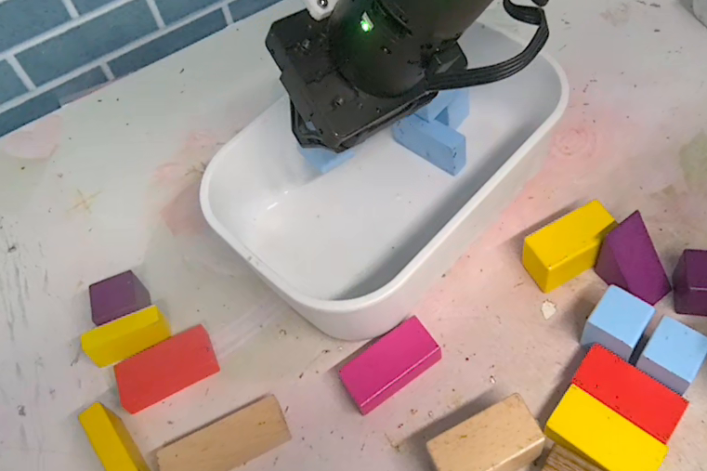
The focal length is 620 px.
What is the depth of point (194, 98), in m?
0.539
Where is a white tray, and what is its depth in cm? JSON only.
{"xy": [349, 239], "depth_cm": 44.3}
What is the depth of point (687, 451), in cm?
35.0
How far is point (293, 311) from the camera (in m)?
0.418
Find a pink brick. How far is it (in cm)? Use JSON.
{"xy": [405, 351], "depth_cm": 38.0}
